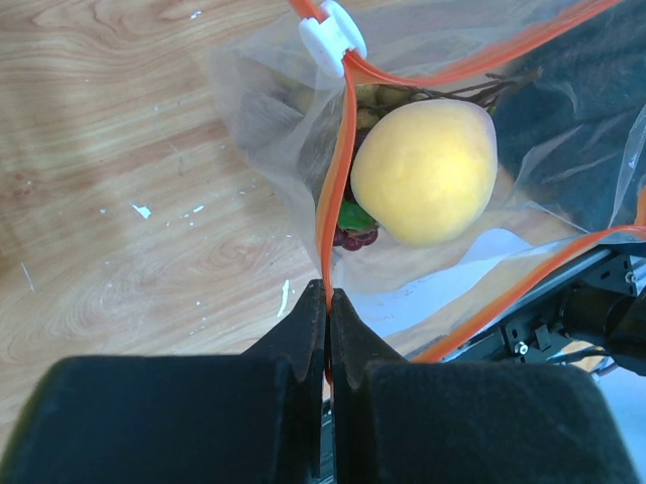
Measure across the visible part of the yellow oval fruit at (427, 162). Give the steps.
Actual size: about 7.2 cm
Endpoints: (383, 118), (479, 214)
Size in the image = sqrt((479 - 383)^2 + (214 - 118)^2) = 136 px
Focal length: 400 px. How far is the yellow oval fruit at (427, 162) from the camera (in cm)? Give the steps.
Depth = focal length * actual size / size in the image = 400 * 7.2 / 136 = 21.2 cm
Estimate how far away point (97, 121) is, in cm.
29.3
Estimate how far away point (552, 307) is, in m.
0.45
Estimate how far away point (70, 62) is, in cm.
28.3
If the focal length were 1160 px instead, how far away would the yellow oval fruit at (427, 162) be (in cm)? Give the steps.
Depth = focal length * actual size / size in the image = 1160 * 7.2 / 136 = 61.4 cm
